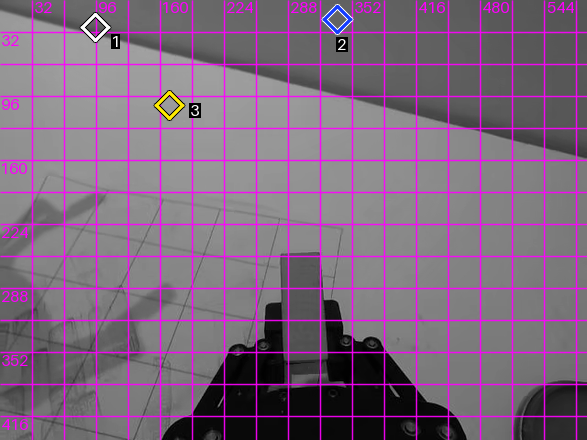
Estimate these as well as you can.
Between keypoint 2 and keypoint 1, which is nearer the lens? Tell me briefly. The closer one is keypoint 2.
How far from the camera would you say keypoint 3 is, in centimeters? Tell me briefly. Looks like 27.6 centimetres.
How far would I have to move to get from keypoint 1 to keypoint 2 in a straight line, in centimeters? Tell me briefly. The distance is about 23.8 centimetres.
